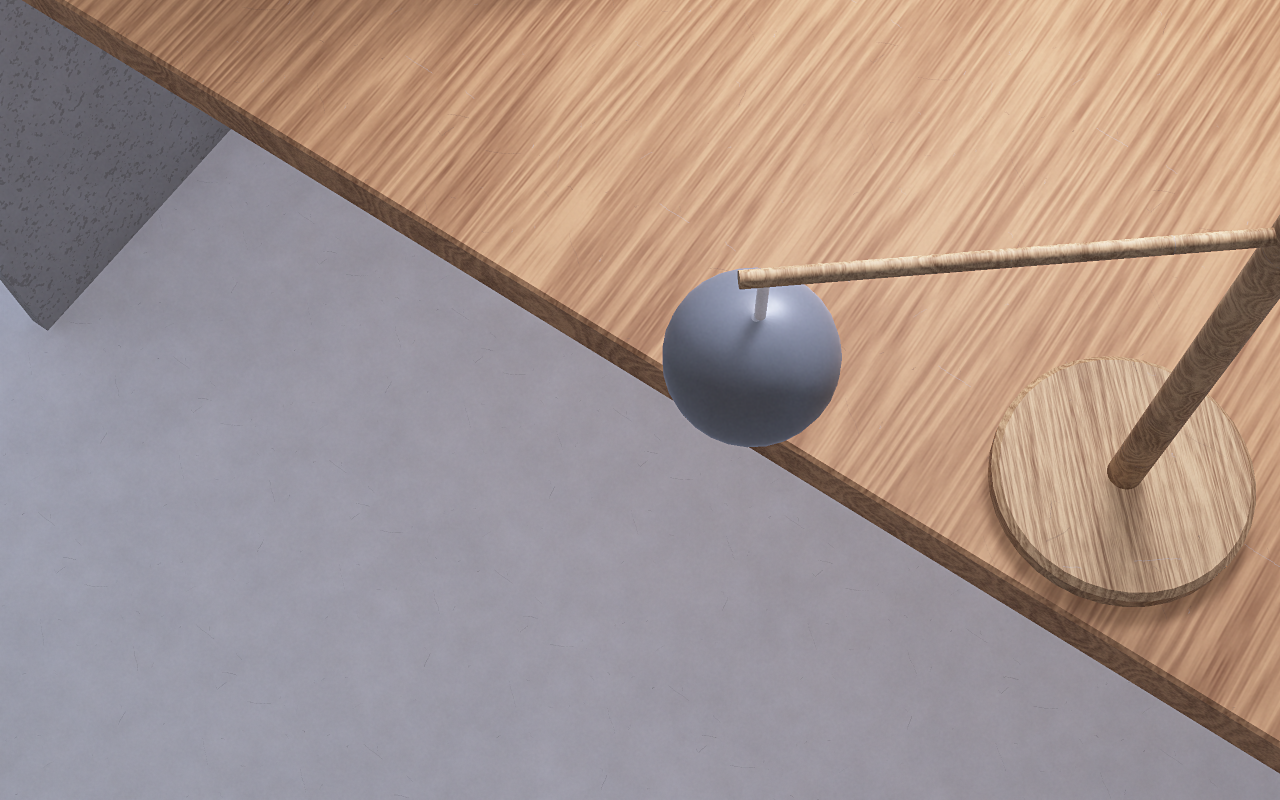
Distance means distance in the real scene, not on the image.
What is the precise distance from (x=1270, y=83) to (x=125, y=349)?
1.16 m

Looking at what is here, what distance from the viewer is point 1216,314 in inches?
22.34

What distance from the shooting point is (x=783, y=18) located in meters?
0.82

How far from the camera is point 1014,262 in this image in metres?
0.51

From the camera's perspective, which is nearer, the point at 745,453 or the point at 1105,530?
the point at 1105,530

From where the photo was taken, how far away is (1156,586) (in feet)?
2.25

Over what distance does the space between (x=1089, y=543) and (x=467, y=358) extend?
988mm

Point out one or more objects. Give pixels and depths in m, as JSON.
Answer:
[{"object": "ball", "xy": [751, 361], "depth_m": 0.528}]

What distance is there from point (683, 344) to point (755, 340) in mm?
26

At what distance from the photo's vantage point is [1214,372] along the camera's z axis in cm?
59.3

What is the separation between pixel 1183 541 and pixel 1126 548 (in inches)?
0.97

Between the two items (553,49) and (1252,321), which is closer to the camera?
(1252,321)

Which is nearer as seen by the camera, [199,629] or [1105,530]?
[1105,530]

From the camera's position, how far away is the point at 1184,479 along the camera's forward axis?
70.6cm

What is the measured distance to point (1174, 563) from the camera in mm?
691

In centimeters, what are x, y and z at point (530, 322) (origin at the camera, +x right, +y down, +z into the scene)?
(-10.9, -7.7, 162.4)

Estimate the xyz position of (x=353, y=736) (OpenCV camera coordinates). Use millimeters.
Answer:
(-256, 300, 1462)

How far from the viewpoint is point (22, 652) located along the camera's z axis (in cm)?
149.7
